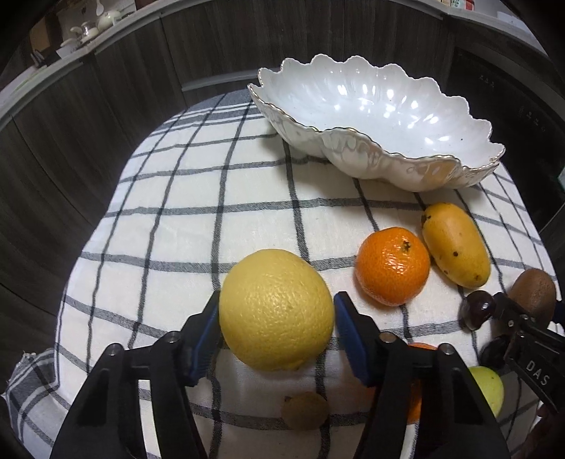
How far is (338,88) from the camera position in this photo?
24.8cm

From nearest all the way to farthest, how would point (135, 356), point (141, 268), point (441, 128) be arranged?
1. point (135, 356)
2. point (141, 268)
3. point (441, 128)

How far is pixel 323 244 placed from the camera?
0.487 ft

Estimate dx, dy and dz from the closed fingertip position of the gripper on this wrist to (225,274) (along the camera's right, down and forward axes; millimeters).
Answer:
(-36, -12, 10)

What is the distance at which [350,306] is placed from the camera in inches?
3.81

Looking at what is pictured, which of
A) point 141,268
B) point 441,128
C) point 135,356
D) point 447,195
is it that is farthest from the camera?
point 441,128

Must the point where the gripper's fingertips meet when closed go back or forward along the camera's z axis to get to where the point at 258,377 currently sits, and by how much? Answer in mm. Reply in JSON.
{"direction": "back", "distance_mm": 28}

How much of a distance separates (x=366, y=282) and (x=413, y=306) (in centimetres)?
4.5

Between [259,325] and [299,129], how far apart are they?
122 mm

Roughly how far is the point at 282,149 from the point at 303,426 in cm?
22.8

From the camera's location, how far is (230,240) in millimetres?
154

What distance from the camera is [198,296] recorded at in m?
0.132

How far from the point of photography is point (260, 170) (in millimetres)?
194

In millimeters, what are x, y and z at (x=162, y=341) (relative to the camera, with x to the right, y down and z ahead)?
(-46, 40, 69)

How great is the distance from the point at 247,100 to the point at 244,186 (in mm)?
212

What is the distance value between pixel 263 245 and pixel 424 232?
0.118 metres

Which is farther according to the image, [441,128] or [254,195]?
[441,128]

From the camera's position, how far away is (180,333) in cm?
7.7

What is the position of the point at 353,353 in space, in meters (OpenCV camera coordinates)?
(0.031, 0.047, 0.079)

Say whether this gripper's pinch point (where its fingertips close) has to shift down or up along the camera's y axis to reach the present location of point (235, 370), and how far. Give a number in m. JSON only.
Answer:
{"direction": "down", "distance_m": 0.038}

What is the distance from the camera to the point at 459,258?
0.346 ft

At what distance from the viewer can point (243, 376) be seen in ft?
0.338

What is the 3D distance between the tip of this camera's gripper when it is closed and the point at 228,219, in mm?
74

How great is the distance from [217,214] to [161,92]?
79.9 centimetres

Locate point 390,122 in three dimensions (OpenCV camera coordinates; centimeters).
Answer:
(14.4, -15.5, 22.7)

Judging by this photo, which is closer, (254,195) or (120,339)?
(120,339)

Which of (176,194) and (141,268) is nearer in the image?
(141,268)
